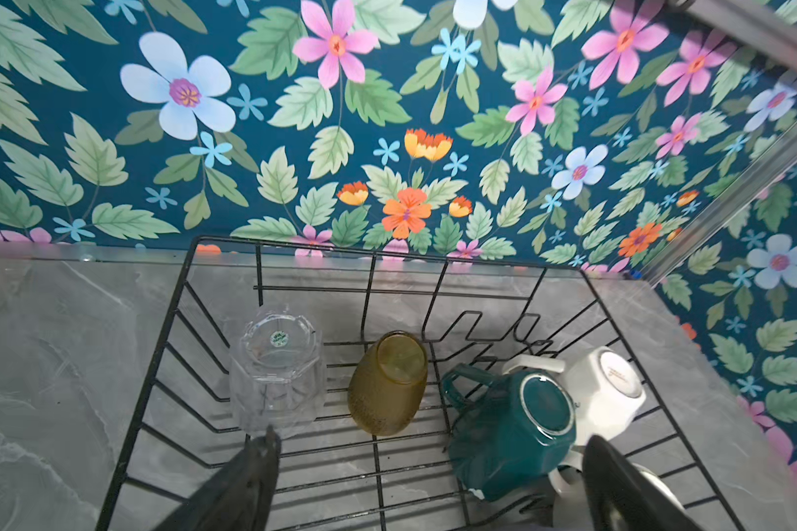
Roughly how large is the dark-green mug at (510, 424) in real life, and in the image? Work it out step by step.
Real span ~ 8.9 cm
Opposite edges: (505, 375), (517, 487)
Span in pixels = sqrt((517 - 505)**2 + (487 - 375)**2) = 113 px
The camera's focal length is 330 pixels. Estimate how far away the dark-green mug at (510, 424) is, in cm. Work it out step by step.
Depth = focal length * real span / span in pixels = 330 * 8.9 / 113 = 26.0 cm
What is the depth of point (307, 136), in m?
0.372
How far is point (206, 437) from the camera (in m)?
0.298
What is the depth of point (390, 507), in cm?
29.2
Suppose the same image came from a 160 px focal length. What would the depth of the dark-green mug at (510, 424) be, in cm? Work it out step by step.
Depth = focal length * real span / span in pixels = 160 * 8.9 / 113 = 12.6 cm
